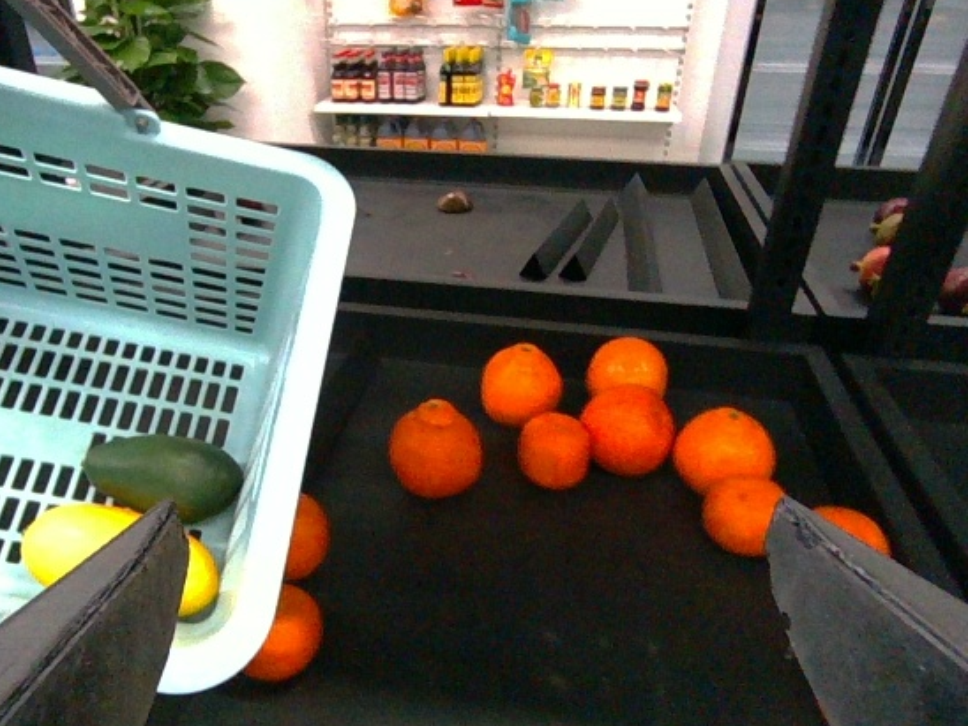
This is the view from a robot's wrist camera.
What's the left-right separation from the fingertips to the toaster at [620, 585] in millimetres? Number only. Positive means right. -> Not in frame
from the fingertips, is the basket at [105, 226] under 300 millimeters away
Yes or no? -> No
